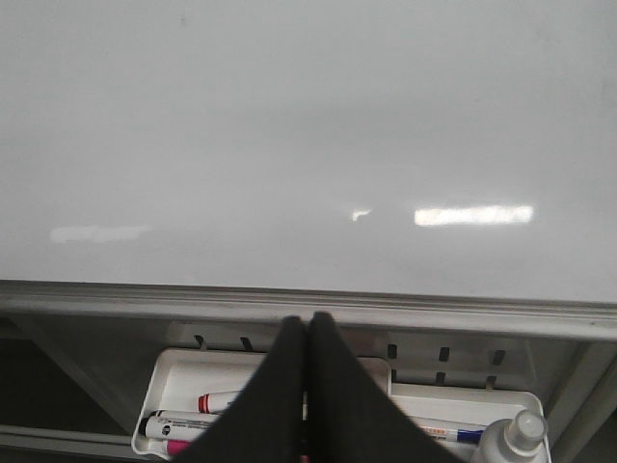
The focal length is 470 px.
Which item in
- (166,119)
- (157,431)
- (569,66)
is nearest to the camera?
(569,66)

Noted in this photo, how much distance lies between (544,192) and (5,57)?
1.035ft

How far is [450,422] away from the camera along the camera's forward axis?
1.195 ft

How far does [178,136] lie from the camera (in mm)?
271

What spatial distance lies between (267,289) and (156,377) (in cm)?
18.5

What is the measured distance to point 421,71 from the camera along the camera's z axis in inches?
9.84

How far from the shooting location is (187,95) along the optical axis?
269 mm

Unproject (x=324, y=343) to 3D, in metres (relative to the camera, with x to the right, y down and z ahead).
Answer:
(0.002, 0.025, 0.096)

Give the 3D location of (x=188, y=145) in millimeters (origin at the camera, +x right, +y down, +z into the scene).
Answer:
(-71, -44, 271)

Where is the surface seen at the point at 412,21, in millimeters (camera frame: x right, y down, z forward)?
(52, -104, 248)

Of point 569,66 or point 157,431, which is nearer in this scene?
point 569,66

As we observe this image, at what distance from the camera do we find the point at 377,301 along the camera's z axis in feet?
0.857

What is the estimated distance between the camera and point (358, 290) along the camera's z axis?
0.263 meters

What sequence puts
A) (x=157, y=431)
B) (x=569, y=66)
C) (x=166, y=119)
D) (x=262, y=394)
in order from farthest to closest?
(x=157, y=431), (x=166, y=119), (x=569, y=66), (x=262, y=394)

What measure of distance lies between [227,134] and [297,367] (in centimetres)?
20.2

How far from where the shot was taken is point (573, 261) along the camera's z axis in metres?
0.241

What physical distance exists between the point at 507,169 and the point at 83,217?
0.793 ft

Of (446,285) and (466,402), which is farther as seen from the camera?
(466,402)

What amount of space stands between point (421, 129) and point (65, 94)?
0.206 metres

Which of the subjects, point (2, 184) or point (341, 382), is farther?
point (2, 184)

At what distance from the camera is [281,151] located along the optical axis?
0.869 ft

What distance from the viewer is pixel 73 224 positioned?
0.934 feet

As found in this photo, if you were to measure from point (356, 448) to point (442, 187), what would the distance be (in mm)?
205
